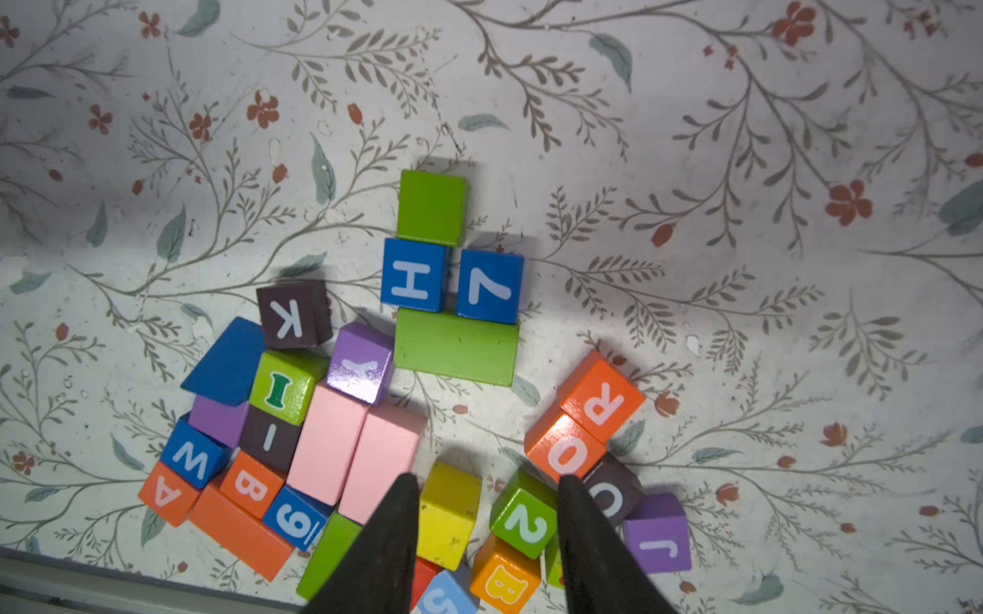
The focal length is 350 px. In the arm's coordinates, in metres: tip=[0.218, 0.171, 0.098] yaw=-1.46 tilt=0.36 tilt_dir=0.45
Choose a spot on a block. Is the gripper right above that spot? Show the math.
Block: at (167, 495)
Going straight down, the gripper lands at: (509, 383)
Gap right in the image ≈ -0.195 m
Gap up in the image ≈ -0.066 m
Image right, in the arm's axes = (cos(yaw), sin(yaw)) = (cos(-1.46), sin(-1.46)) = (0.111, -0.994)
Image up, in the arm's axes = (-sin(yaw), cos(yaw)) = (0.994, 0.111)
Move = gap right × image right + gap up × image up = -0.195 × (0.111, -0.994) + (-0.066) × (0.994, 0.111) = (-0.087, 0.187) m
Goal = tip + move = (0.218, 0.171) + (-0.087, 0.187) = (0.131, 0.358) m
Distance to move = √((-0.087)² + 0.187²) = 0.206 m
Lined up (within 0.02 m)? 0.206 ≥ 0.02, so no
